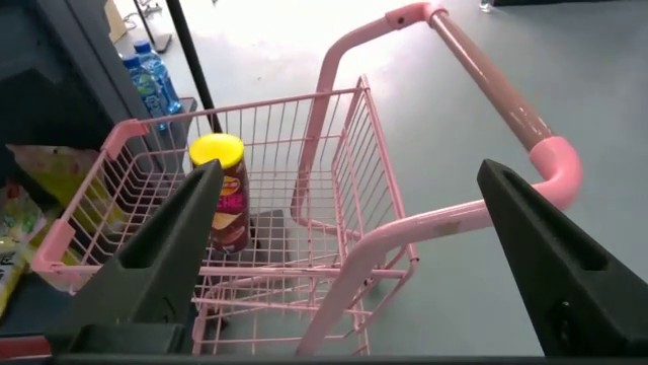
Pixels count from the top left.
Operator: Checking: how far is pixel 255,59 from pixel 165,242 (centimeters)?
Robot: 238.8 centimeters
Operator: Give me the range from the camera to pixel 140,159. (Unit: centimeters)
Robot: 64.5 centimeters
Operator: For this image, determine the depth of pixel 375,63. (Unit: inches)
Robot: 82.8 inches
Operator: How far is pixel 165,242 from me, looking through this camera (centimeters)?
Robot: 8.7 centimeters
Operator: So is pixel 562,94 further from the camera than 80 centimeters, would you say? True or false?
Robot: True
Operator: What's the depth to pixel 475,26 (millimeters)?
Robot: 2422 millimeters
